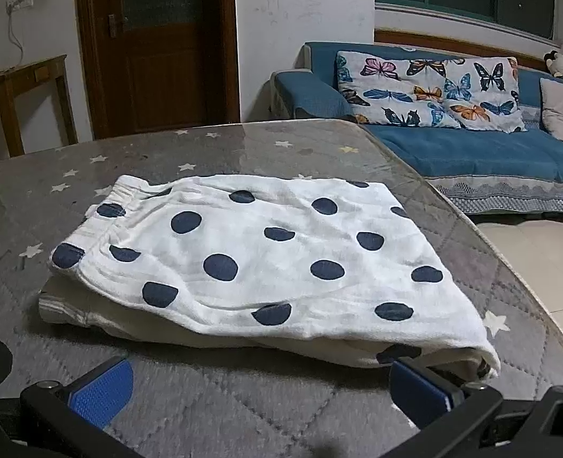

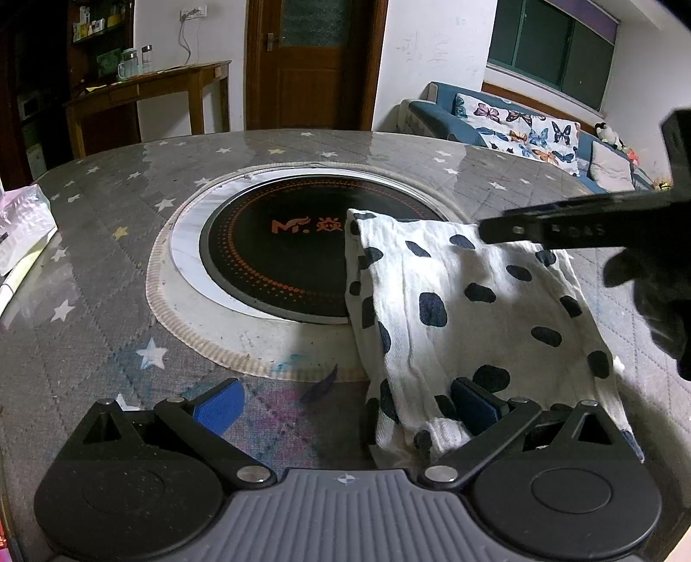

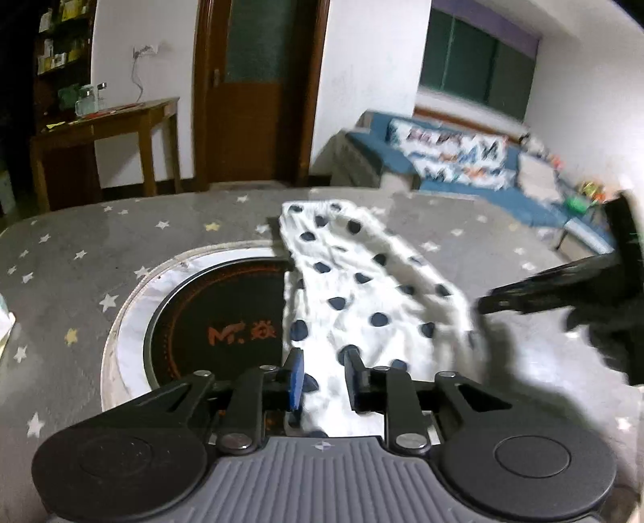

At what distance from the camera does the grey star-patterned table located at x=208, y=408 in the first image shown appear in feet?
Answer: It's roughly 0.6 feet from the lens.
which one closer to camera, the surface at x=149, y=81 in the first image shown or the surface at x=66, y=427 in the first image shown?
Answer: Pretty sure it's the surface at x=66, y=427 in the first image shown.
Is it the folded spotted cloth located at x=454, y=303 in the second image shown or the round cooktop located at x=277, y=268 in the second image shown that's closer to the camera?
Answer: The folded spotted cloth sits closer.
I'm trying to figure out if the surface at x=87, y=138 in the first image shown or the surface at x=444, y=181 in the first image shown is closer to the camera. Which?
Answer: I'd say the surface at x=444, y=181 in the first image shown.
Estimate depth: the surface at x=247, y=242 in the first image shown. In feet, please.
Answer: That's 0.8 feet.
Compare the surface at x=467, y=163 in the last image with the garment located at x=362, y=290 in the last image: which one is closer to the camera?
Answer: The garment located at x=362, y=290 in the last image is nearer.
